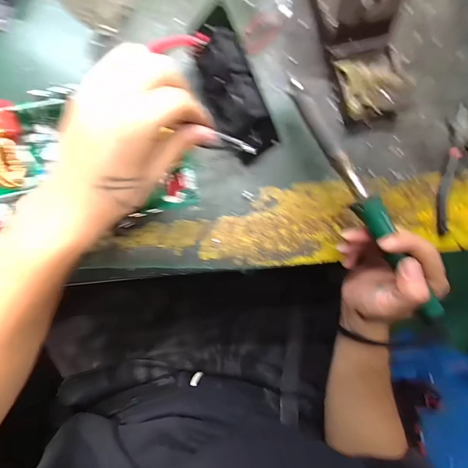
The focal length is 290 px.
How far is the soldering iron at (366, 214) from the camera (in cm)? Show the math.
Opposite edges: (288, 88), (441, 316)
Real span across the line of sight ≈ 25.7 cm
Span in pixels = √((441 − 288)² + (316 − 88)²) = 275 px
Depth = focal length × real span / span in pixels = 290 × 25.7 / 275 = 27.1 cm
